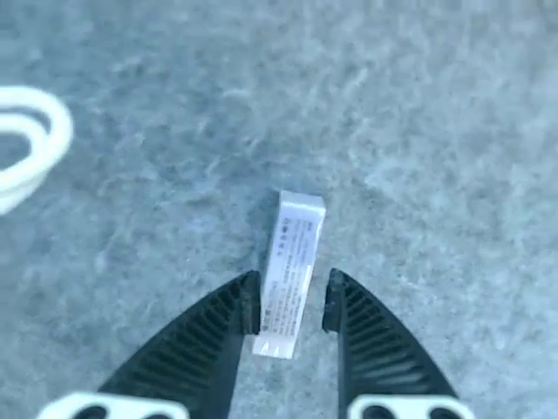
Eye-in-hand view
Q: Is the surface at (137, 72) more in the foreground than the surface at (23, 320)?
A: yes
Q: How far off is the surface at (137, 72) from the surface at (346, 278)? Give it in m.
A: 0.102 m
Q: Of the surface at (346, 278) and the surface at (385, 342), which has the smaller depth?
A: the surface at (385, 342)
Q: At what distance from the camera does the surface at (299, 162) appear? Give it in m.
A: 0.142 m
